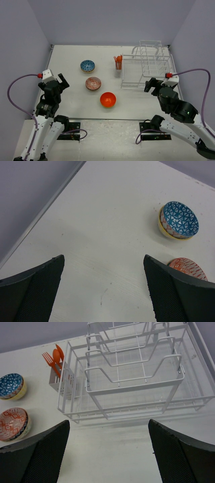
Depth reading at the red-brown bowl at (188,266)? Use centimetres. No need to be exact. Answer: 35
Depth estimate for the blue bowl at (180,221), please. Use centimetres. No need to be exact. Answer: 42
Compare the depth of the surface at (96,241) and the surface at (69,301); which is closer to the camera? Answer: surface at (69,301)
Depth of the surface at (175,222) from the viewer? Use centimetres. No need to be exact. Answer: 42
